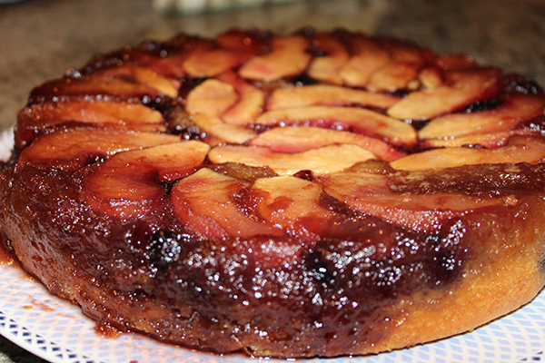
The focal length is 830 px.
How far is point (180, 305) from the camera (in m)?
0.311
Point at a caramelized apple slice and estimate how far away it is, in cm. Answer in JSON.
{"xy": [400, 204], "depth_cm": 31.6}
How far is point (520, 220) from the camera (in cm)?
31.7
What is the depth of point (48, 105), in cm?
39.2
